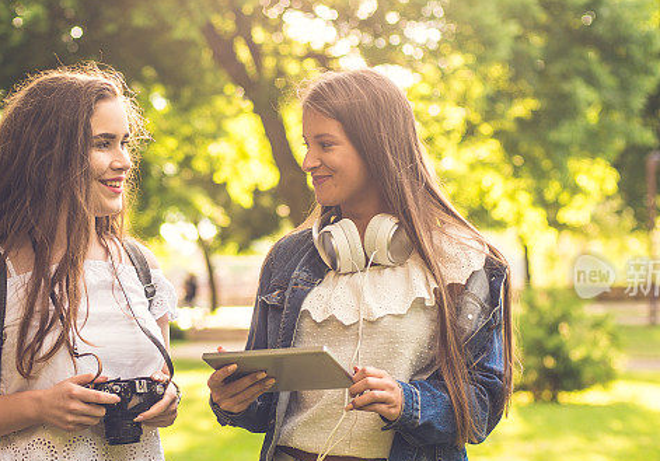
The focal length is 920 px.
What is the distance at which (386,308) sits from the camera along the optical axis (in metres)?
2.46

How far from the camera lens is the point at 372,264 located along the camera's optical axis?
2.54m

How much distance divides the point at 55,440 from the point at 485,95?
11.0 meters

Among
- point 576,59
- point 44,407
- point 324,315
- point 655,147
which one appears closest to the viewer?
point 44,407

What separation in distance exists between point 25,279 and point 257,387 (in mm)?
637

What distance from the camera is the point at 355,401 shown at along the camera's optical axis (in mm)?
2186

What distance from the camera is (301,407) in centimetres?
252

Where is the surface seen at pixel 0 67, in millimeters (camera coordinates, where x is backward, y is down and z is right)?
(-12573, -2201, -4472)

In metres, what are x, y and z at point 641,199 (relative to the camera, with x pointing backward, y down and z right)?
(-26.66, -0.88, 8.98)

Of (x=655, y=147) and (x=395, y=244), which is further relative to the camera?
(x=655, y=147)

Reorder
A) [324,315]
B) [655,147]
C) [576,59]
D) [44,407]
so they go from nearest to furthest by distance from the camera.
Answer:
[44,407]
[324,315]
[576,59]
[655,147]

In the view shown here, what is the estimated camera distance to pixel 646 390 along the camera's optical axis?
14371 millimetres

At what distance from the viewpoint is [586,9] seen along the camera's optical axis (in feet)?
43.2

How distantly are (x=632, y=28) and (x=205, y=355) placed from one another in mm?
12115

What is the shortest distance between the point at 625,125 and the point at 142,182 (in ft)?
29.6

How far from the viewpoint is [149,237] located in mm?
23677

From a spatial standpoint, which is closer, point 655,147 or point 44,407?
point 44,407

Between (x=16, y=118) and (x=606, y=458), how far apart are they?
7882mm

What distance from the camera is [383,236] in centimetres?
250

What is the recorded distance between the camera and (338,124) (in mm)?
2553

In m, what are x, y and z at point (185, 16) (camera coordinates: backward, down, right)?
(-12.04, -2.77, -1.87)

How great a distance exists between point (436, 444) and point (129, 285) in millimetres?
922

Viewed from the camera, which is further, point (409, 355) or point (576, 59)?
point (576, 59)
